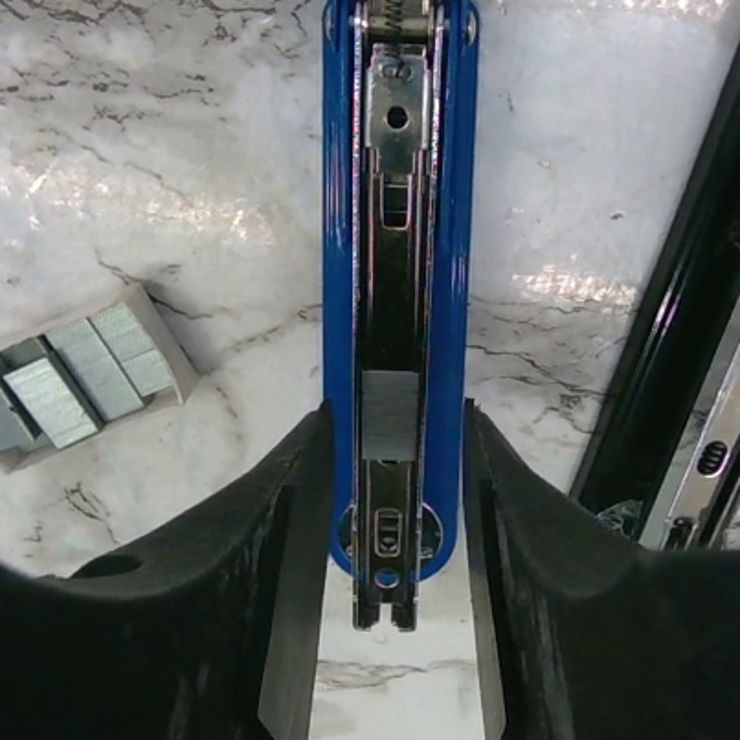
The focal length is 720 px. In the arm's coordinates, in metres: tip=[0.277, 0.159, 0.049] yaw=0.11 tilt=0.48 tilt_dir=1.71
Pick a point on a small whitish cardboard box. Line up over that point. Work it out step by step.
Small whitish cardboard box: pixel (134, 298)
Spot straight below the gripper: (399, 418)
Offset right in the picture ≈ -0.062 m
Offset up in the picture ≈ 0.019 m
Picture right, in the arm's axes = (cos(yaw), sin(yaw)) = (cos(0.11), sin(0.11)) = (0.994, 0.110)
Picture up, in the arm's axes = (-sin(yaw), cos(yaw)) = (-0.110, 0.994)
Move = offset right · picture right + offset up · picture up = -0.062 · (0.994, 0.110) + 0.019 · (-0.110, 0.994) = (-0.064, 0.012) m
Goal = tip + move = (0.277, 0.159) + (-0.064, 0.012) = (0.213, 0.171) m
Distance to move = √((-0.064)² + 0.012²) = 0.065 m
Lined up already (within 0.02 m)? 0.065 ≥ 0.02, so no
